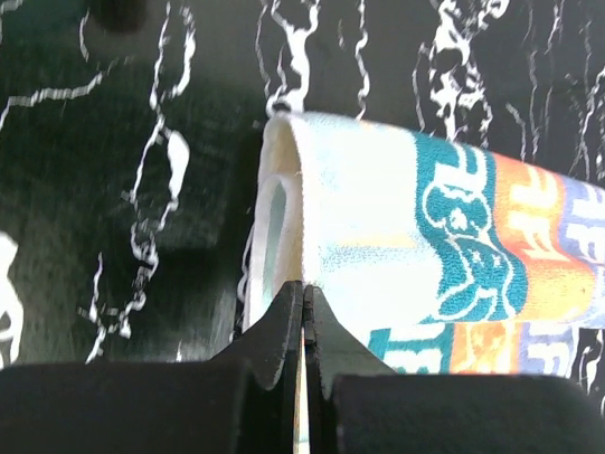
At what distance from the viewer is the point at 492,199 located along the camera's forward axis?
0.232 m

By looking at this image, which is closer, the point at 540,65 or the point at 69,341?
the point at 69,341

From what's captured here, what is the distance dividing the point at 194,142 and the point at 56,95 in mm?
52

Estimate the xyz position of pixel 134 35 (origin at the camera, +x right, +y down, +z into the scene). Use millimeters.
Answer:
(-66, -75, 174)

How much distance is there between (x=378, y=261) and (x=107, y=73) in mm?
127

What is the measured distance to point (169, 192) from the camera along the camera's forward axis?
0.593ft

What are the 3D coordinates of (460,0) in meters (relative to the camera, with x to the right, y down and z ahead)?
(0.092, -0.132, 0.256)

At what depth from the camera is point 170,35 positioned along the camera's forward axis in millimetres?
180

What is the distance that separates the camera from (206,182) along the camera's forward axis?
188 mm

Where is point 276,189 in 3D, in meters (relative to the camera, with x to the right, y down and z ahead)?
(-0.010, -0.015, 0.175)

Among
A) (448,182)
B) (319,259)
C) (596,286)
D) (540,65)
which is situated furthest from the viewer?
(540,65)

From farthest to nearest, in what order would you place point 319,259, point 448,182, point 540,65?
1. point 540,65
2. point 448,182
3. point 319,259

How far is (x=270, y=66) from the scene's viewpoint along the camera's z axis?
7.90 inches

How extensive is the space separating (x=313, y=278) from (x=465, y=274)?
7.7 centimetres

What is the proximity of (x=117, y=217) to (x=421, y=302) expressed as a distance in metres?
0.126

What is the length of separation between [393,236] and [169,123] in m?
0.103

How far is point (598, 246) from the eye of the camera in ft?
0.919

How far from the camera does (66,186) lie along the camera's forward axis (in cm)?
16.3

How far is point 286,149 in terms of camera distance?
175mm

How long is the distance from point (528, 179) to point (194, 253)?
0.192 metres

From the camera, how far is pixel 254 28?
7.75 inches

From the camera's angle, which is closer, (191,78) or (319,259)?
(319,259)

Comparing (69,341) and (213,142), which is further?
(213,142)
